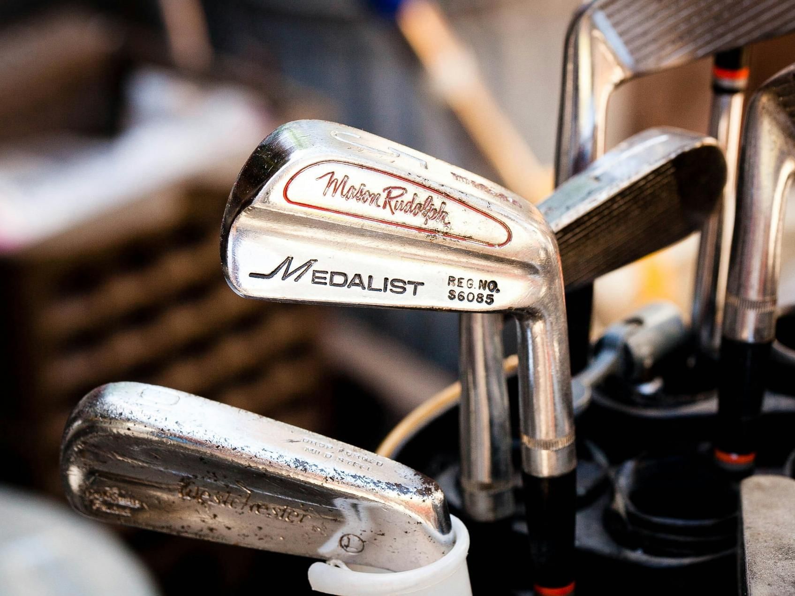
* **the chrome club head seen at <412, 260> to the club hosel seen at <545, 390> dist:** 2 in
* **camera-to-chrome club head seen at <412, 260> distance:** 13 in
